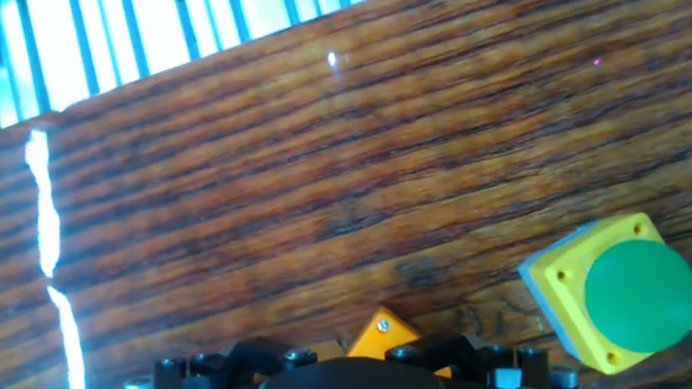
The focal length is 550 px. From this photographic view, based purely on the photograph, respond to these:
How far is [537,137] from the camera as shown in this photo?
15.51 inches

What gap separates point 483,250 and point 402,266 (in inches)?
2.29

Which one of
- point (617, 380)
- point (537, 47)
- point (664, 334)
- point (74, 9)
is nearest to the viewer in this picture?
point (664, 334)

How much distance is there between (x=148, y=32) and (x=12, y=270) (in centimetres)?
20.0

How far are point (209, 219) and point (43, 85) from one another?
16.5cm

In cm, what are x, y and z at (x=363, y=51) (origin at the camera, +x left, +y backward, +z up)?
(-1.3, -40.9, 10.6)

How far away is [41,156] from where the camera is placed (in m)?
0.419

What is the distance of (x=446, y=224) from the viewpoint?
15.47 inches

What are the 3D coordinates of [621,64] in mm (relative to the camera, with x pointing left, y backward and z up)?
(-198, -394, 93)

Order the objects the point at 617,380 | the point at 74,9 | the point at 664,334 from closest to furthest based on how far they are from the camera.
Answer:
1. the point at 664,334
2. the point at 617,380
3. the point at 74,9

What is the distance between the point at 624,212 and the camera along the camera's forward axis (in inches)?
15.16

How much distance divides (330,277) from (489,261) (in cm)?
11.2

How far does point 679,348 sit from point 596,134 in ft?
0.510

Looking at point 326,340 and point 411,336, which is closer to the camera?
point 411,336

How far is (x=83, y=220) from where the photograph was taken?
41.2cm

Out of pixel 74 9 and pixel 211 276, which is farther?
pixel 74 9

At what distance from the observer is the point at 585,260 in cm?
31.8

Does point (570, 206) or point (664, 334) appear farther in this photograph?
point (570, 206)

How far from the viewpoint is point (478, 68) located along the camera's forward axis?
0.402m

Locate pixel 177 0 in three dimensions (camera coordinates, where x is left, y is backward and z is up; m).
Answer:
(0.128, -0.426, 0.147)

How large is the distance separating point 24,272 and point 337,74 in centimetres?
26.9

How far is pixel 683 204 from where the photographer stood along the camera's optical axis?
38.2cm

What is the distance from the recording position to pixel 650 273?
0.300 m
